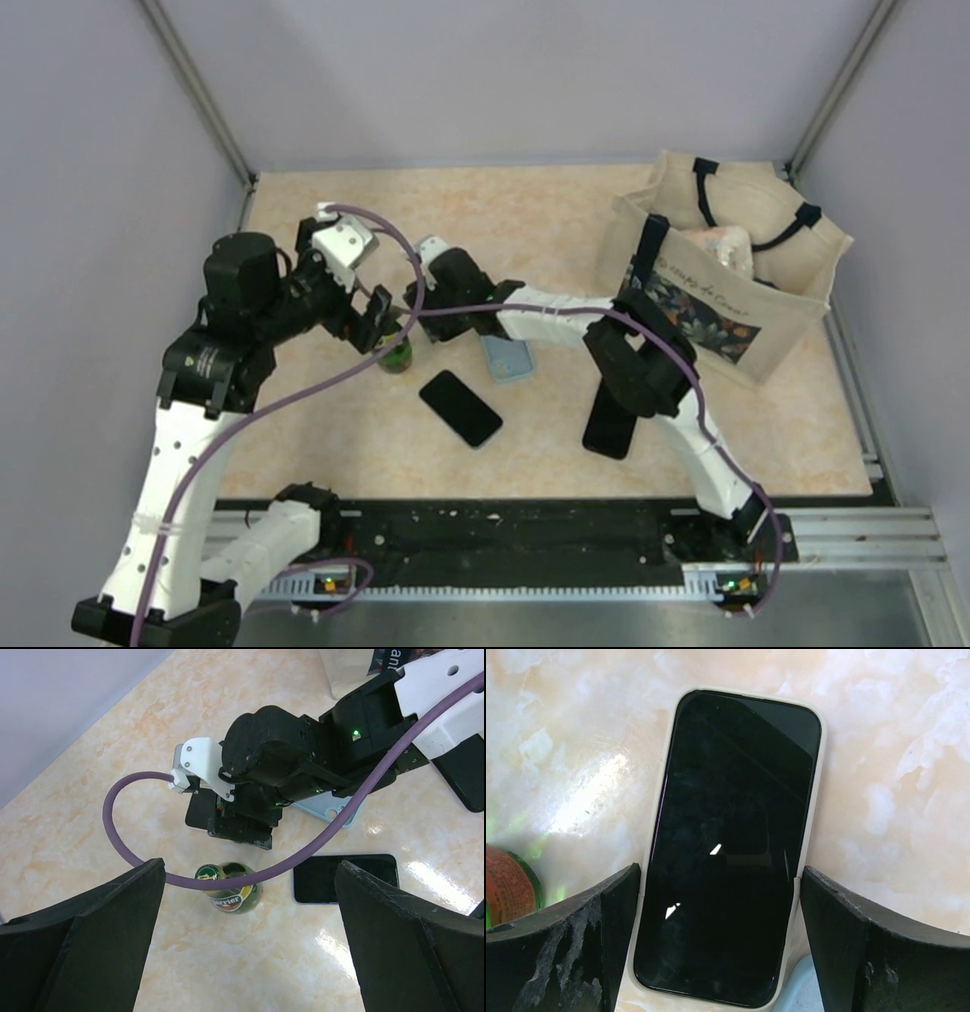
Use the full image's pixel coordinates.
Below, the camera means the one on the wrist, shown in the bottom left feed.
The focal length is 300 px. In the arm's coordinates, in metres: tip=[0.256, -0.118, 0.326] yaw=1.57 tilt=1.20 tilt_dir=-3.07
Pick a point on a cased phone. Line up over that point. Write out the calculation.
Cased phone: pixel (200, 811)
Spot straight below the gripper: (289, 909)
Error right in the picture ≈ -0.138 m
Error up in the picture ≈ 0.157 m
Picture right, in the arm's axes = (cos(yaw), sin(yaw)) = (cos(1.57), sin(1.57)) = (0.001, 1.000)
Picture up, in the arm's axes = (-sin(yaw), cos(yaw)) = (-1.000, 0.001)
Move = error right × picture right + error up × picture up = -0.138 × (0.001, 1.000) + 0.157 × (-1.000, 0.001) = (-0.157, -0.138) m
Goal = tip + move = (0.256, -0.118) + (-0.157, -0.138) = (0.099, -0.256) m
Distance to move = √((-0.157)² + (-0.138)²) = 0.209 m
Lined up before moving (within 0.02 m)? 0.209 ≥ 0.02, so no
